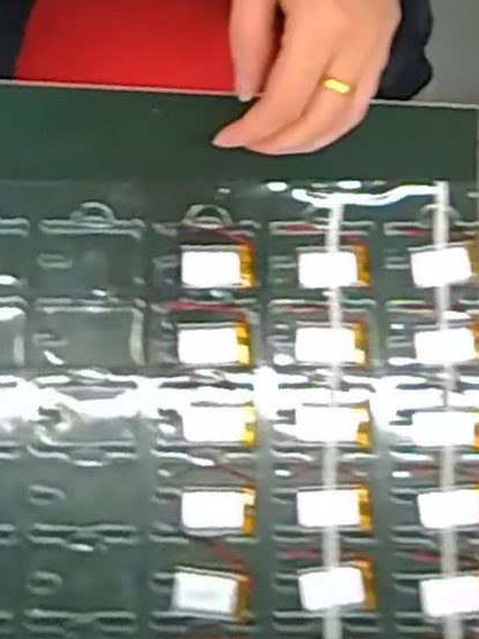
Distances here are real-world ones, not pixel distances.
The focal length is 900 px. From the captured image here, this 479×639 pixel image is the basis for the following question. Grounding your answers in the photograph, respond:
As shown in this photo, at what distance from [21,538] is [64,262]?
0.125 meters

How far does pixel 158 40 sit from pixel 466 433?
491 mm

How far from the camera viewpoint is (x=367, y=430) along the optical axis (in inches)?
16.82

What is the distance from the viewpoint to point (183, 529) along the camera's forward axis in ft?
1.402

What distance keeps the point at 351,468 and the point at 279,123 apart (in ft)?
0.535

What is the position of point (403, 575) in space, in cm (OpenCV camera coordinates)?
(7.3, 11.2, 42.6)

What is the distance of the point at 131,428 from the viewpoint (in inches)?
16.80

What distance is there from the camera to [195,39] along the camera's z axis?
2.541ft

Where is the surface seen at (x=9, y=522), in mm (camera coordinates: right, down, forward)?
(-105, 91, 429)

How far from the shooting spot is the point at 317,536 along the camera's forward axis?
42.7 centimetres

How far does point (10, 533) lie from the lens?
1.397 feet

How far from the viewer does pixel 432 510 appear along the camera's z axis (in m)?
0.427

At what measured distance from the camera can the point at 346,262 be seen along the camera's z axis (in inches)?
16.88

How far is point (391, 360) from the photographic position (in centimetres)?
42.9

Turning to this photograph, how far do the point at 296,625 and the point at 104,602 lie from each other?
8.6cm

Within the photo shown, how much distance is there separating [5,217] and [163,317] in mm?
89

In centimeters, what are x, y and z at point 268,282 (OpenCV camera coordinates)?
(1.4, -1.8, 42.8)

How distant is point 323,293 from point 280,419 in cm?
6.1
